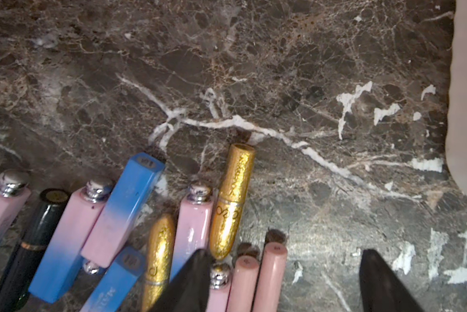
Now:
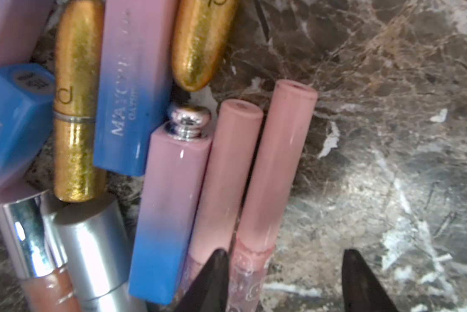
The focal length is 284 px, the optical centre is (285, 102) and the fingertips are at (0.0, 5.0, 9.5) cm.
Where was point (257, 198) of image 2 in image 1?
out of view
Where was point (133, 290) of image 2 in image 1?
out of view
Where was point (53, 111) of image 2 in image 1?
[144, 279]
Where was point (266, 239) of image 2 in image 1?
out of view
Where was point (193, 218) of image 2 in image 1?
out of view
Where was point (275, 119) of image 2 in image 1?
[266, 270]
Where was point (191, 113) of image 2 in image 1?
[220, 271]
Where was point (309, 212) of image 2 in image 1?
out of view
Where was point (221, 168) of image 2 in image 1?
[236, 301]
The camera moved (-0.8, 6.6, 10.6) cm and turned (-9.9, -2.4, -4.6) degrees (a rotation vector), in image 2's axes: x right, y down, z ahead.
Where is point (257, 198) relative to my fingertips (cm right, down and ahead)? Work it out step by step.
Match in image 1: out of view, so can't triangulate
Depth ≈ 11.2 cm
Right of the camera ≈ -1.1 cm
Down from the camera ≈ 3.5 cm
Offset = (right, down, depth) - fingertips = (-1.1, 3.5, 11.2) - (0.0, 5.0, 9.5) = (-1.1, -1.5, 1.7) cm
Between the fingers? no
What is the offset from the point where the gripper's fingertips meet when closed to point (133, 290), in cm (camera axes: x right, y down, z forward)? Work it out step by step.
Match in image 1: out of view, so can't triangulate
Depth ≈ 11.8 cm
Right of the camera ≈ -6.3 cm
Down from the camera ≈ 7.3 cm
Offset = (right, down, depth) - fingertips = (-6.3, 7.3, 11.8) - (0.0, 5.0, 9.5) = (-6.3, 2.3, 2.3) cm
Between the fingers? no
